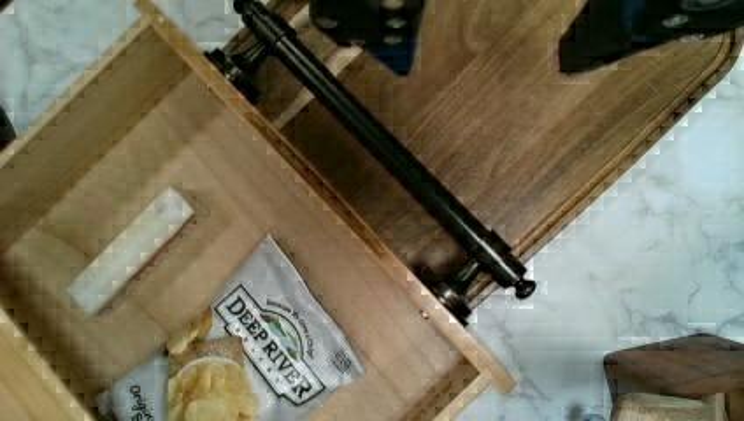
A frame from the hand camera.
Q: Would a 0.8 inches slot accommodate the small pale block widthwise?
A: no
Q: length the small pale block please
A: Based on the photo, the length of the small pale block is estimated at 4.5 inches.
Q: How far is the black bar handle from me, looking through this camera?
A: Seen from the camera, the black bar handle lies at a depth of 15.1 inches.
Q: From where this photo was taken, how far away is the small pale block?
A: In camera coordinates, the small pale block has a depth of 16.6 inches.
